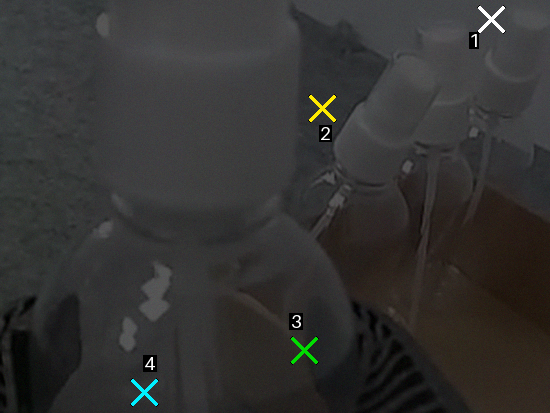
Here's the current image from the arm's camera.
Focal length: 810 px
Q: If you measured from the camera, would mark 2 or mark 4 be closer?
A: mark 4
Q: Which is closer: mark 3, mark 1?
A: mark 3
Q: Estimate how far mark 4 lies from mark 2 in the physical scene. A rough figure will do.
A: 20 in
